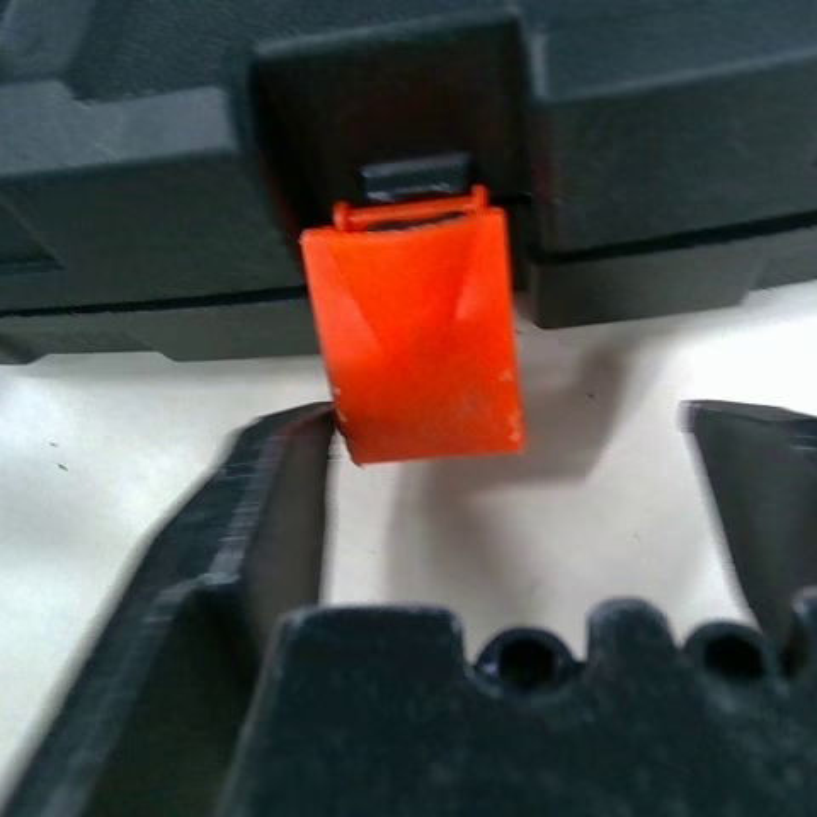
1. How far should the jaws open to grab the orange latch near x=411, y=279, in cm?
2.6 cm
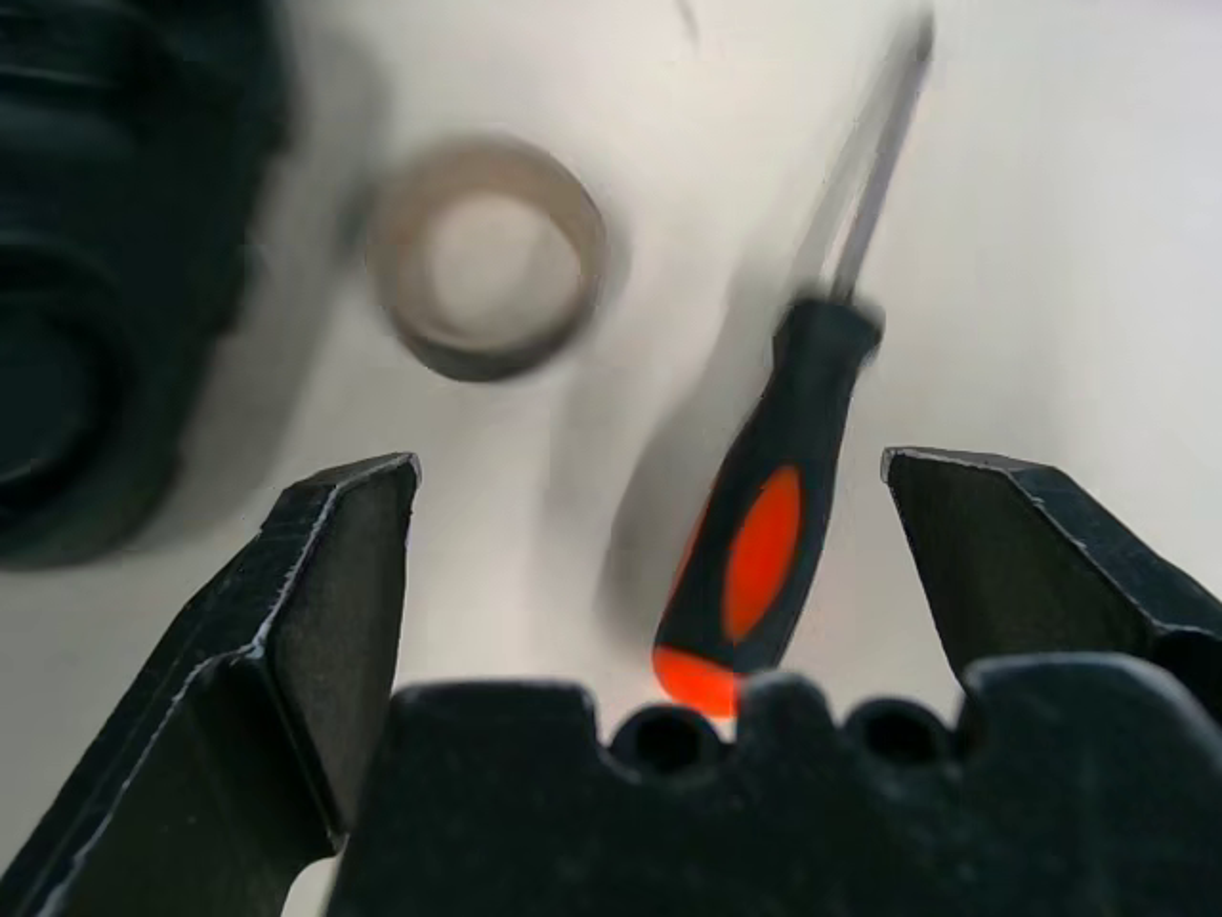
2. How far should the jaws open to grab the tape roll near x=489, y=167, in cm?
5.3 cm
